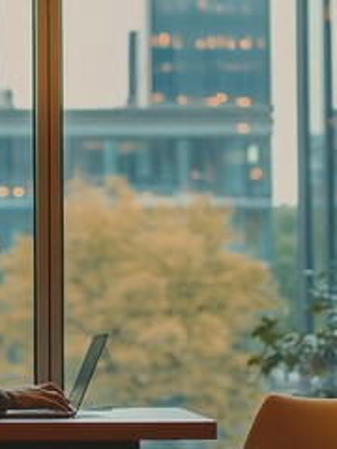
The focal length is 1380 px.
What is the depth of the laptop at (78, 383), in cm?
395.8
